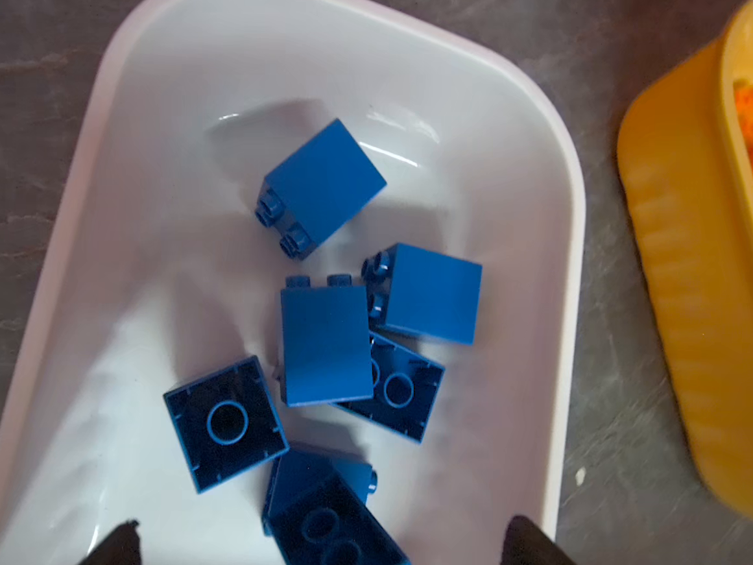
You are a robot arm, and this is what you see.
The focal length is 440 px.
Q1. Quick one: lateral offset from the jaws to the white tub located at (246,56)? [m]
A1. My estimate is 0.025 m left.

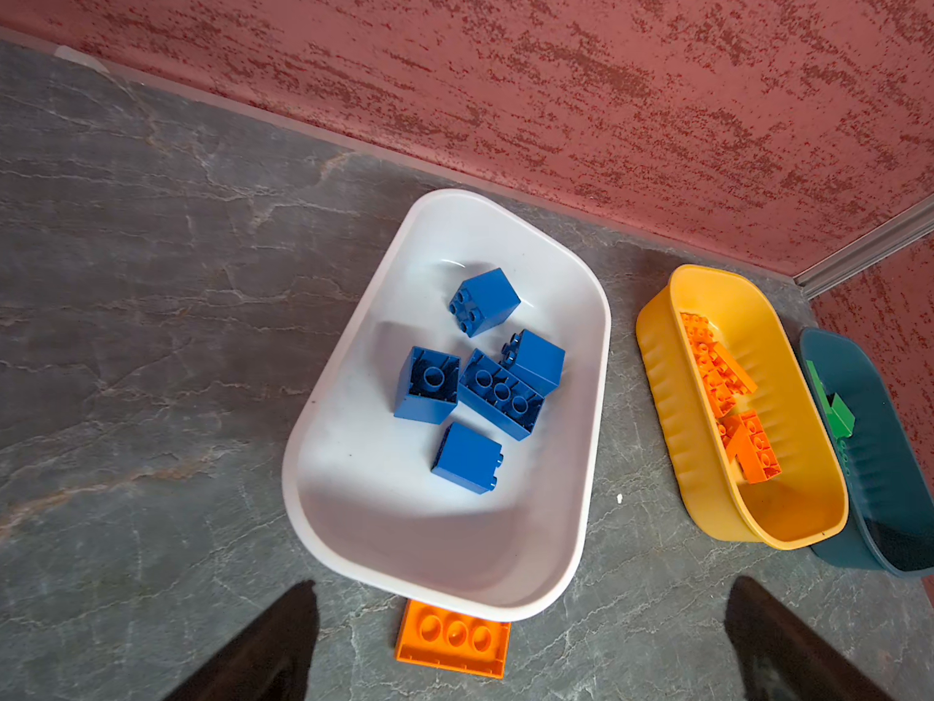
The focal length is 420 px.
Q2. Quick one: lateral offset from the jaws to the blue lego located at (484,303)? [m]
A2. My estimate is 0.025 m left.

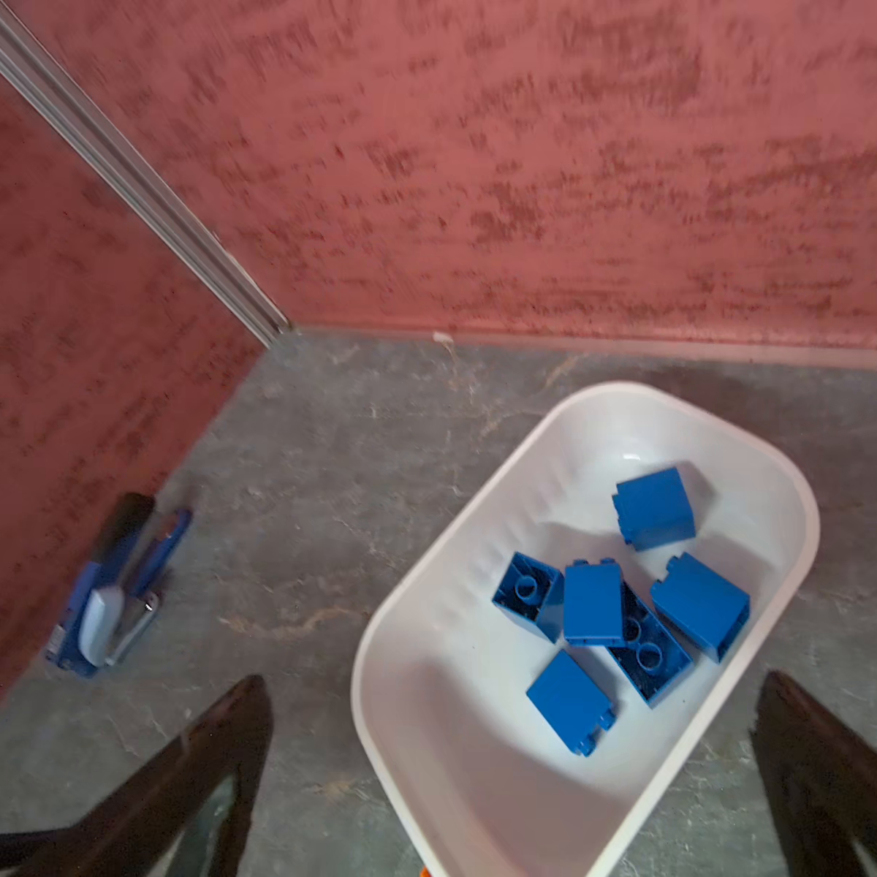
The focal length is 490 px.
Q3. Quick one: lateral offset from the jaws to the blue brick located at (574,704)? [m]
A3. My estimate is 0.040 m right.

